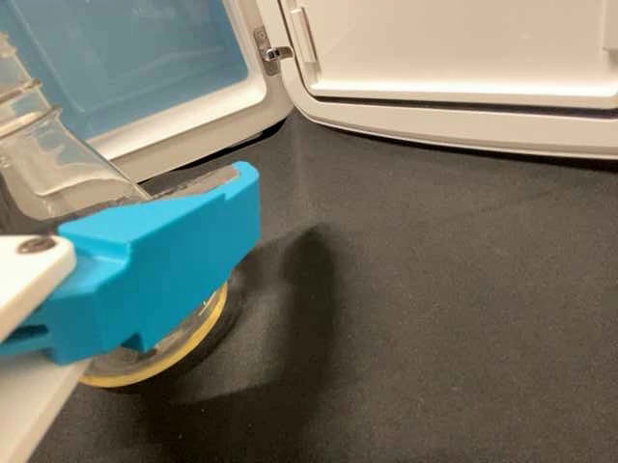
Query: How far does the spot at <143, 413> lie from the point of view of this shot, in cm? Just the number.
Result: 15.8
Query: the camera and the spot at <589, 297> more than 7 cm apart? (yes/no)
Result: Yes
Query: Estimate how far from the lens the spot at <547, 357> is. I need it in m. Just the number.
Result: 0.129
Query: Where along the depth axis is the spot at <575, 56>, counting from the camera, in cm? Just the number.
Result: 17.3
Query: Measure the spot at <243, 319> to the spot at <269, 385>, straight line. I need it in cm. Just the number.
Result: 3.7
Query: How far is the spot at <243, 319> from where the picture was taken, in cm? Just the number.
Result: 18.0
